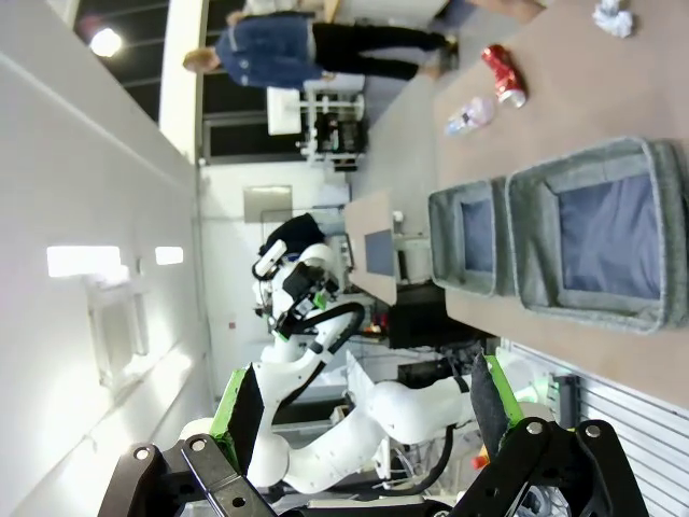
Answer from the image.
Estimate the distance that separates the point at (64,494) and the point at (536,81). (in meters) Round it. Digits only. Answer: 2.51
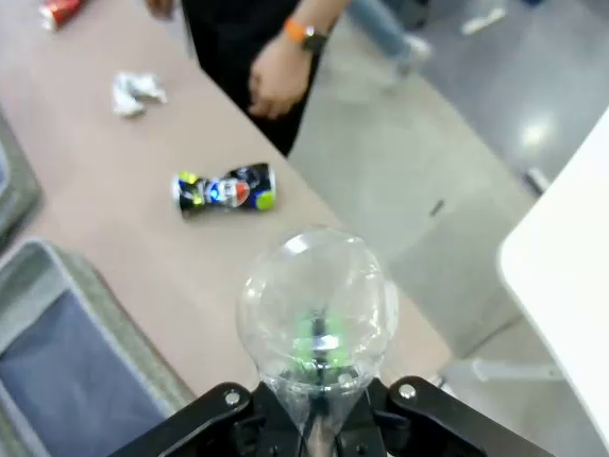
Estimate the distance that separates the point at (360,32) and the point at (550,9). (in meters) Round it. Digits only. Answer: 1.93
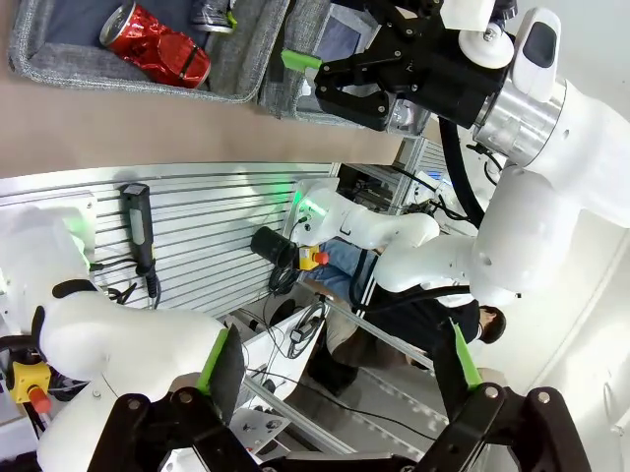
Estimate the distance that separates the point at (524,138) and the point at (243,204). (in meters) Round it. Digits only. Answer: 0.72
